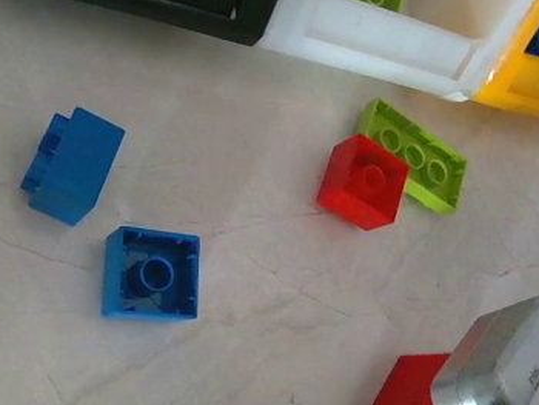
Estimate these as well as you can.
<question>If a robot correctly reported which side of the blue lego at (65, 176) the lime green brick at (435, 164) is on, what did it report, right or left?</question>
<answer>right</answer>
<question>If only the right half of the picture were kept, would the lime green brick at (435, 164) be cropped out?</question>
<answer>no</answer>
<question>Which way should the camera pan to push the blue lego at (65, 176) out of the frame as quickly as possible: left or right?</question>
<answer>right</answer>
